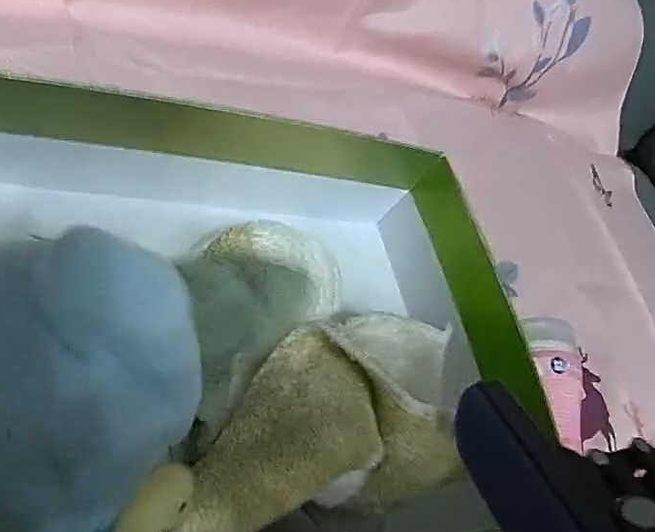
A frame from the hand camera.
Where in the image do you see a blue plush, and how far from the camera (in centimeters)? (50, 360), 14 cm
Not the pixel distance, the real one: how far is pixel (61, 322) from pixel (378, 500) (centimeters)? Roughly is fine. 14
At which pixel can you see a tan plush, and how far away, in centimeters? (312, 428), 19 cm
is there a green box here Yes
